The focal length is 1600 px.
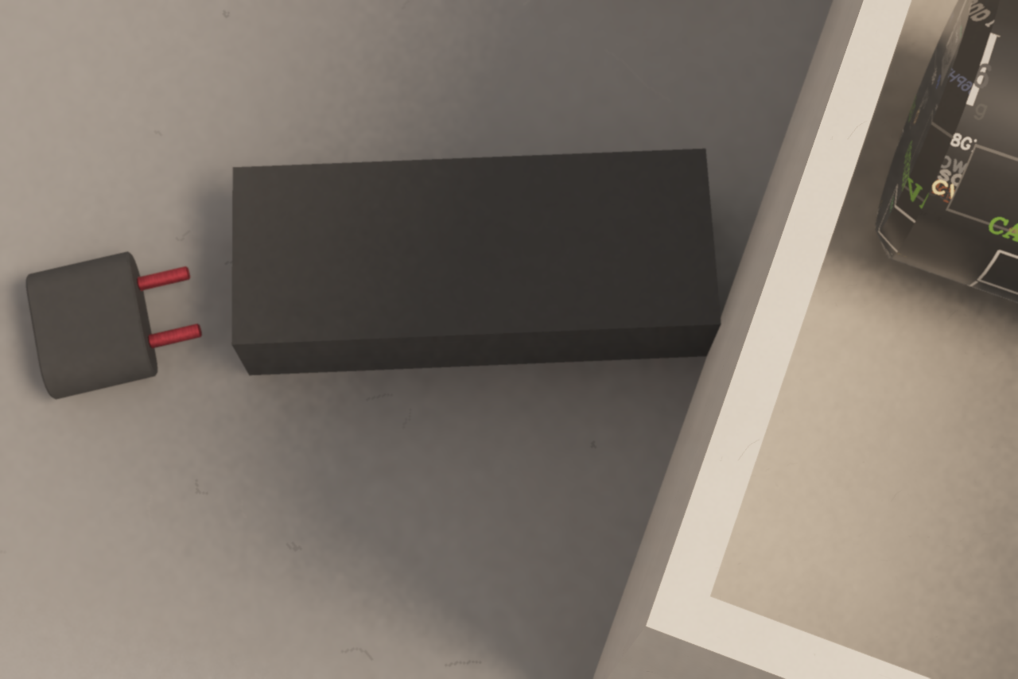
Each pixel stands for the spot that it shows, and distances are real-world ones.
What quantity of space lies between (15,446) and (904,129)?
0.290m

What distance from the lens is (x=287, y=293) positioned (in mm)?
464

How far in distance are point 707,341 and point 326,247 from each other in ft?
0.382

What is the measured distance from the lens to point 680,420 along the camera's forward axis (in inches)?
19.22

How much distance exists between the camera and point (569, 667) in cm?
46.7

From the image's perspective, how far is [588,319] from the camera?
1.517ft

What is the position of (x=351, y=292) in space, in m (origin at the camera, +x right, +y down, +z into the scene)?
(-0.046, -0.013, 0.464)

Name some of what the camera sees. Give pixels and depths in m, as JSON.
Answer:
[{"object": "plug", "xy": [98, 323], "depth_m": 0.477}]

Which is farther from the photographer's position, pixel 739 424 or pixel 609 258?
pixel 609 258

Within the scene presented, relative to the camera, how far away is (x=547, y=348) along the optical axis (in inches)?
18.82

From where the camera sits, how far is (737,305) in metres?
0.373

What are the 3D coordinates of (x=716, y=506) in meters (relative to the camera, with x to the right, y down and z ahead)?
(0.033, 0.027, 0.258)

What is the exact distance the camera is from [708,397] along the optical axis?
34.6 centimetres

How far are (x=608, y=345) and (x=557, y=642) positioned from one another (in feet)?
0.291

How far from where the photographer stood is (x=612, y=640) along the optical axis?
1.331 ft

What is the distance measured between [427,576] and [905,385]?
156mm

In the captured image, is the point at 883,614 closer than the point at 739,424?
No
